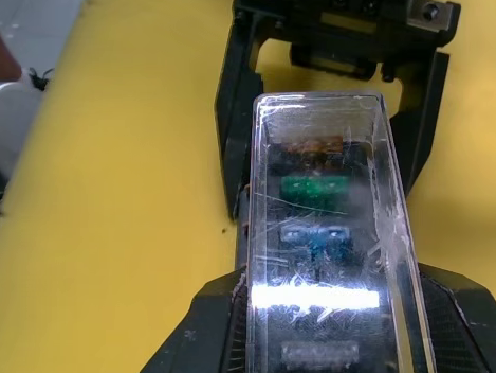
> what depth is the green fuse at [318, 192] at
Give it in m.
approximately 0.11 metres
